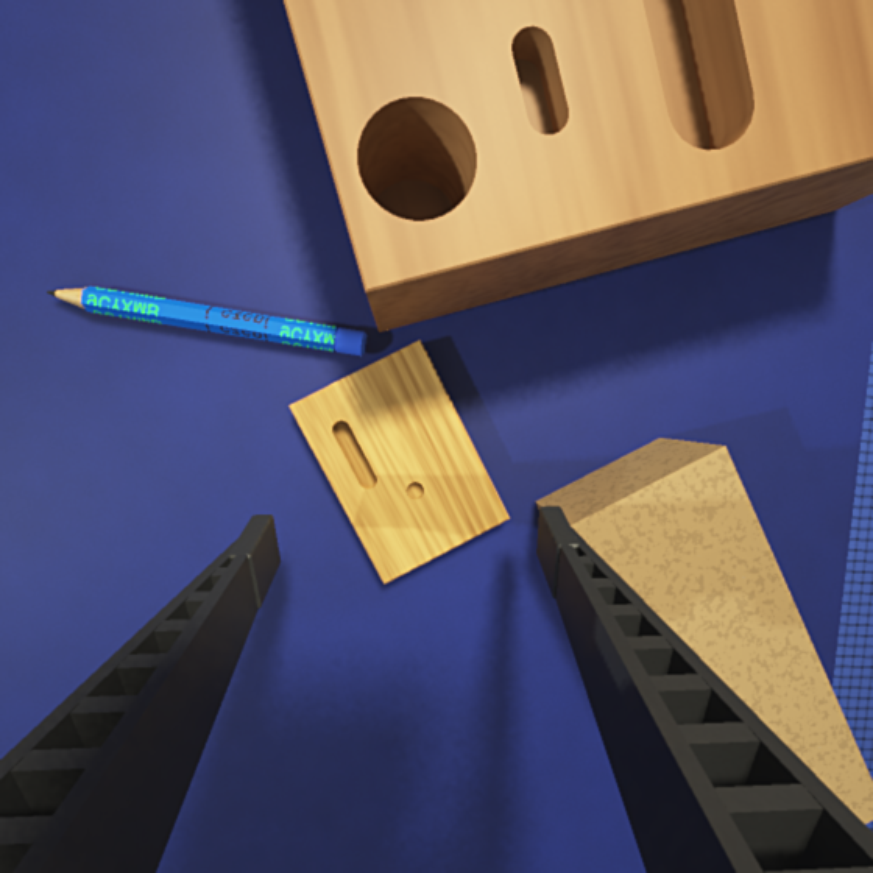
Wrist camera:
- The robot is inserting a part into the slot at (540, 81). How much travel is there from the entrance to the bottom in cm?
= 0.9
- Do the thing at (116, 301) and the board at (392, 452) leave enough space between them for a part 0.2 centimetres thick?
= yes
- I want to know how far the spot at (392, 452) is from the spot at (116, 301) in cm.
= 8.9
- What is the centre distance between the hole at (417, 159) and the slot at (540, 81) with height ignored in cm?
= 2.9
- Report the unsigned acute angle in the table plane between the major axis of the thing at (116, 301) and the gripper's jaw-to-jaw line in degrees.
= 10
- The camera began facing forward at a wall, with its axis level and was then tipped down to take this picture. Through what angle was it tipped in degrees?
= 85
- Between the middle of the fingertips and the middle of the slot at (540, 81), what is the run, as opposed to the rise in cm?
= 10.1
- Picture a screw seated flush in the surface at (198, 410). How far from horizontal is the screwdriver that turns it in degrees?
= 90
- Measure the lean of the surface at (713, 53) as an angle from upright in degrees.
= 0
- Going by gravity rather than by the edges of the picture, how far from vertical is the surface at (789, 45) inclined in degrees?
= 90
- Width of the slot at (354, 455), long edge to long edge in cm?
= 0.5
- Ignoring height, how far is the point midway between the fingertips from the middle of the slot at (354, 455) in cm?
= 2.4
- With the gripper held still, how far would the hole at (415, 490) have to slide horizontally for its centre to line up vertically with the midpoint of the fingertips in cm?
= 0.8
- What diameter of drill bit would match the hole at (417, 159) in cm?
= 2.4
